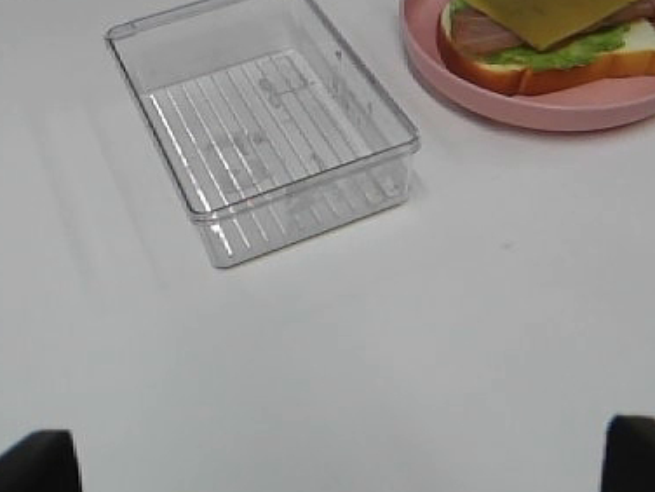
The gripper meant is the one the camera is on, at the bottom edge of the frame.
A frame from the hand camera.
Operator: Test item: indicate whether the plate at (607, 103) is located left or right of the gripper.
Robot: Right
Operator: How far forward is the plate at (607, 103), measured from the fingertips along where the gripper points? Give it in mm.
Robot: Around 412 millimetres
